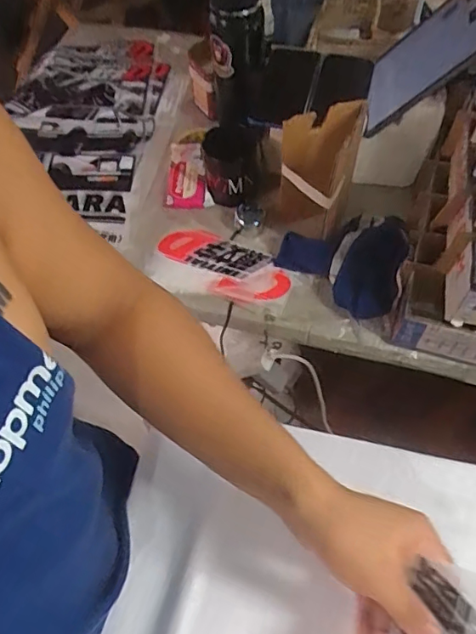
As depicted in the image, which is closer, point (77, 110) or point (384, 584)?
point (384, 584)

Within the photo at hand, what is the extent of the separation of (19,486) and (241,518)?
27.4 cm

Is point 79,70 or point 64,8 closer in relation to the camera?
point 79,70

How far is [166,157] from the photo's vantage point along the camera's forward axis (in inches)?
35.59

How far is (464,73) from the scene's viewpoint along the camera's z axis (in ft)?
2.32

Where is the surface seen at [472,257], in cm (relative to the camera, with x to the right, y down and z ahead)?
(26.8, -6.9, 60.8)

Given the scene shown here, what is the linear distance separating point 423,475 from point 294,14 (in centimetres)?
108.5

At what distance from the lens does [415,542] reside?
37.2 cm

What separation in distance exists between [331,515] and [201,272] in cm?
49.3

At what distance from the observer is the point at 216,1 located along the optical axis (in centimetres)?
76.8

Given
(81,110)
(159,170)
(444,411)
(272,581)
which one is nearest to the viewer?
(272,581)

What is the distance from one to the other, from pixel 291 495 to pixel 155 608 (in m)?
0.19

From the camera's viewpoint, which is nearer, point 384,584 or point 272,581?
point 384,584

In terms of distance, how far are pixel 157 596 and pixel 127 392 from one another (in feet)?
0.61

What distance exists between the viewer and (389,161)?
80.6 cm

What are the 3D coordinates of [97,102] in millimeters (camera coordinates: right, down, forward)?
(-269, -411, 1016)

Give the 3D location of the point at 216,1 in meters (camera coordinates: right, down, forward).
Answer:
(-0.031, -0.456, 0.768)

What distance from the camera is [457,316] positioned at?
2.059 feet

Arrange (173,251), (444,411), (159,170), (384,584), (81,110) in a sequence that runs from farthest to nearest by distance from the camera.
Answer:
(444,411) > (81,110) > (159,170) > (173,251) > (384,584)

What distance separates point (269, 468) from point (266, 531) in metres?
0.13

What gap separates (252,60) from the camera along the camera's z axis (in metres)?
0.84

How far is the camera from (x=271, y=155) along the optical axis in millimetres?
834

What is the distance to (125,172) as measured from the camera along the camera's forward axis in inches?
35.93
